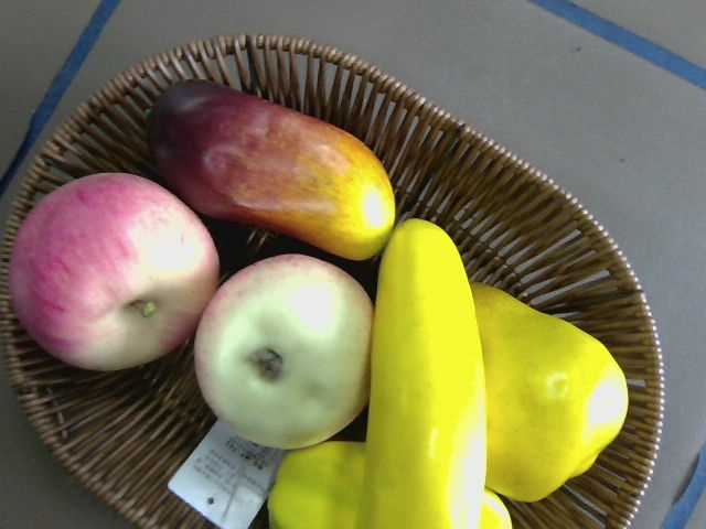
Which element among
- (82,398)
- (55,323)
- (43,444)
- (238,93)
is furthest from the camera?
(43,444)

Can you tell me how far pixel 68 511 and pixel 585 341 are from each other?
0.895ft

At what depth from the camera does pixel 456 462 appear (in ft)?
0.55

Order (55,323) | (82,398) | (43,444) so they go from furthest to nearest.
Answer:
1. (43,444)
2. (82,398)
3. (55,323)

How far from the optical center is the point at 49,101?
0.29 m

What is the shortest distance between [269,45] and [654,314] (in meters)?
0.23

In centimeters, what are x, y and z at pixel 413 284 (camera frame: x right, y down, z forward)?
(2.3, 0.9, 19.9)

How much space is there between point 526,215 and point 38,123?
27.0 cm

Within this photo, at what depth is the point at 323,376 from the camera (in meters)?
0.19

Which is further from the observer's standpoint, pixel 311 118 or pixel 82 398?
pixel 82 398

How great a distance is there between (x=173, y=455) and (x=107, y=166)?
14.8cm

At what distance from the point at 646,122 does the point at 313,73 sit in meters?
0.18

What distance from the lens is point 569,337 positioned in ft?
0.67

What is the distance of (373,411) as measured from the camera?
0.18m

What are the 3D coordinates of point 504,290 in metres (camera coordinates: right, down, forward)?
(0.078, 0.014, 0.264)

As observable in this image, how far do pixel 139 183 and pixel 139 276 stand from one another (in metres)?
0.04

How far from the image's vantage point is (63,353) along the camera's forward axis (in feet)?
0.67

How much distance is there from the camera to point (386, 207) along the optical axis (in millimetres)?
225

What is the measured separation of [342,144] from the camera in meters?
0.22

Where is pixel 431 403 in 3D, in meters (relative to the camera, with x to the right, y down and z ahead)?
(0.026, 0.048, 0.174)

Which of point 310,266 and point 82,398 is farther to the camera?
point 82,398

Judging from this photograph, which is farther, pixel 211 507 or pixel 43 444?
pixel 43 444

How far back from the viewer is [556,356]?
19.8cm
